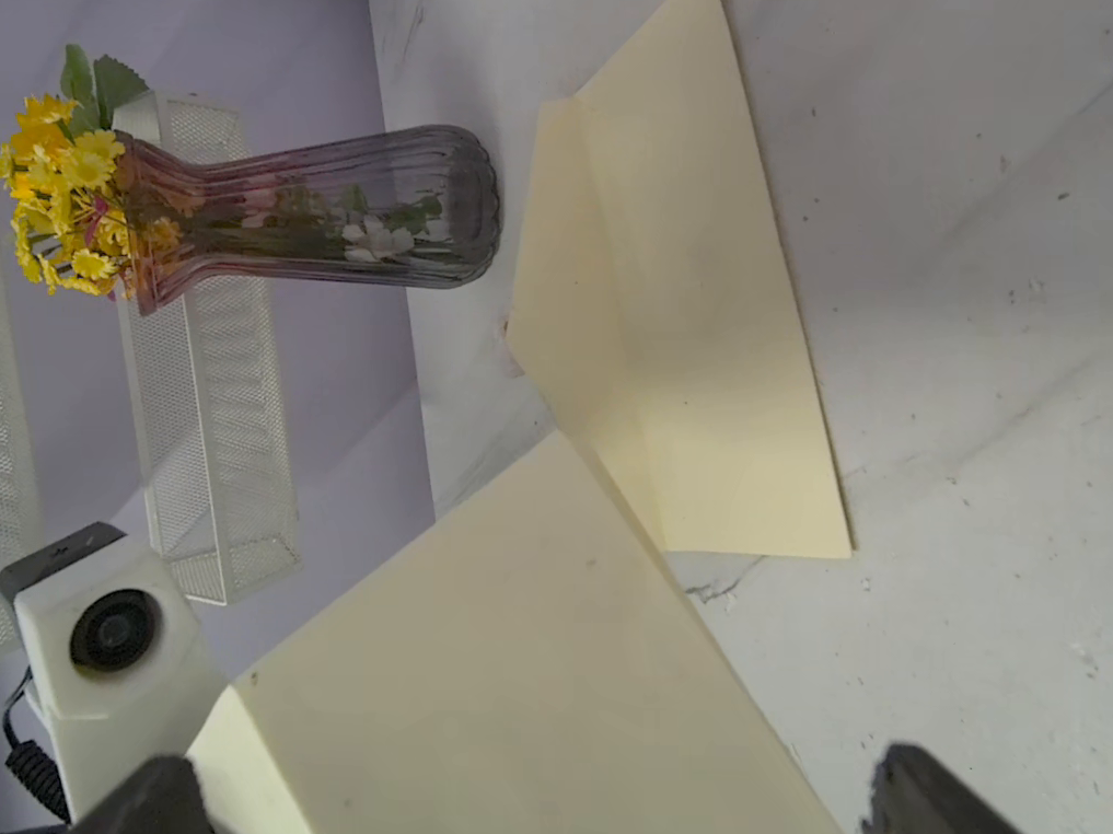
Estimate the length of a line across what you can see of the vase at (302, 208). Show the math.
Real span ≈ 21.5 cm
Endpoints: (129, 224), (498, 192)
Apparent span = sqrt((498 - 129)^2 + (224 - 192)^2) = 370 px
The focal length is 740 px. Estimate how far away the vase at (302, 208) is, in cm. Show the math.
Distance from the camera = focal length * real span / apparent span = 740 * 21.5 / 370 = 43.0 cm
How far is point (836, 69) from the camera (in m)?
0.246
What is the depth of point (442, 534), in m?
0.134
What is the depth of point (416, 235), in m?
0.463
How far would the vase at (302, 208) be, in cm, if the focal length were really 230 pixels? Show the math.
Distance from the camera = focal length * real span / apparent span = 230 * 21.5 / 370 = 13.4 cm
